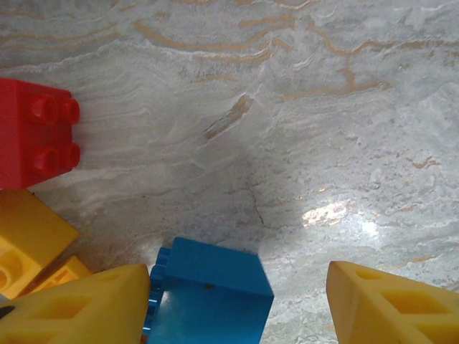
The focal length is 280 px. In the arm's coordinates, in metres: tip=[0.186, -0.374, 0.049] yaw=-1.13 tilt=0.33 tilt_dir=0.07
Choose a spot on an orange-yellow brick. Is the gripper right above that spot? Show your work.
Orange-yellow brick: pixel (36, 236)
Where the gripper would land: (234, 268)
Gap right in the image: about -0.070 m
Gap up in the image: about 0.012 m
Image right, in the arm's axes = (cos(yaw), sin(yaw)) = (cos(-1.13), sin(-1.13)) = (0.427, -0.904)
Image up, in the arm's axes = (-sin(yaw), cos(yaw)) = (0.904, 0.427)
Move = gap right * image right + gap up * image up = -0.070 * (0.427, -0.904) + 0.012 * (0.904, 0.427) = (-0.019, 0.068) m
Goal = tip + move = (0.186, -0.374) + (-0.019, 0.068) = (0.167, -0.306) m
Length of the move = sqrt((-0.019)^2 + 0.068^2) = 0.071 m
Lined up (within 0.02 m)? 0.071 >= 0.02, so no
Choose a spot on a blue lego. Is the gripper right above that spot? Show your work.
Blue lego: pixel (212, 297)
Where the gripper would land: (234, 268)
Gap right in the image: about -0.008 m
Gap up in the image: about -0.006 m
Image right, in the arm's axes = (cos(yaw), sin(yaw)) = (cos(-1.13), sin(-1.13)) = (0.427, -0.904)
Image up, in the arm's axes = (-sin(yaw), cos(yaw)) = (0.904, 0.427)
Move = gap right * image right + gap up * image up = -0.008 * (0.427, -0.904) + (-0.006) * (0.904, 0.427) = (-0.009, 0.005) m
Goal = tip + move = (0.186, -0.374) + (-0.009, 0.005) = (0.177, -0.369) m
Length of the move = sqrt((-0.009)^2 + 0.005^2) = 0.010 m
Lined up (within 0.02 m)? 0.010 < 0.02, so yes
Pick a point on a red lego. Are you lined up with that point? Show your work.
Red lego: pixel (39, 115)
Where the gripper would land: (234, 268)
Gap right in the image: about -0.059 m
Gap up in the image: about 0.053 m
Image right, in the arm's axes = (cos(yaw), sin(yaw)) = (cos(-1.13), sin(-1.13)) = (0.427, -0.904)
Image up, in the arm's axes = (-sin(yaw), cos(yaw)) = (0.904, 0.427)
Move = gap right * image right + gap up * image up = -0.059 * (0.427, -0.904) + 0.053 * (0.904, 0.427) = (0.023, 0.076) m
Goal = tip + move = (0.186, -0.374) + (0.023, 0.076) = (0.209, -0.298) m
Length of the move = sqrt(0.023^2 + 0.076^2) = 0.079 m
Lined up (within 0.02 m)? 0.079 >= 0.02, so no
